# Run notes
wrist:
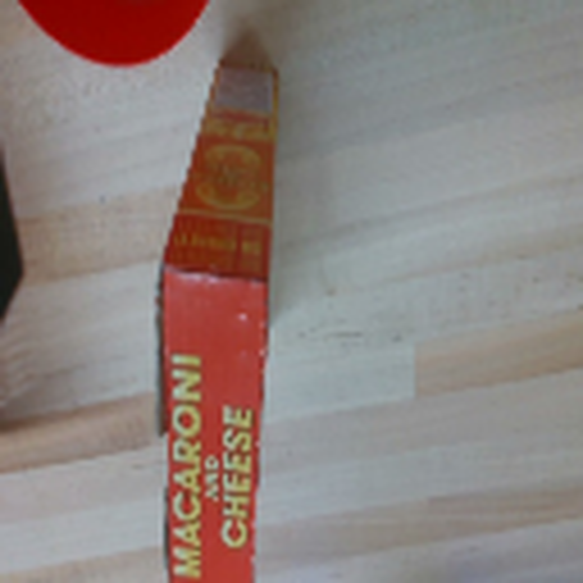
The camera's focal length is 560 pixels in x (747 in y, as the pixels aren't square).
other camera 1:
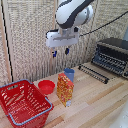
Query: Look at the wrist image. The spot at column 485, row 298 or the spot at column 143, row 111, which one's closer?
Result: The spot at column 143, row 111.
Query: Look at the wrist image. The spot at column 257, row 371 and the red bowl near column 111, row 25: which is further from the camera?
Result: The red bowl near column 111, row 25.
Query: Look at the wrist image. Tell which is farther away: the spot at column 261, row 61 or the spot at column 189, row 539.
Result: The spot at column 261, row 61.
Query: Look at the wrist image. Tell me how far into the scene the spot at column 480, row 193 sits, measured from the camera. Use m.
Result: 0.348 m.
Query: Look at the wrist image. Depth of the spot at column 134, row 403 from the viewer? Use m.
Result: 0.403 m.
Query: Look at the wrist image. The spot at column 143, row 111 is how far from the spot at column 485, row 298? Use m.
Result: 0.234 m.
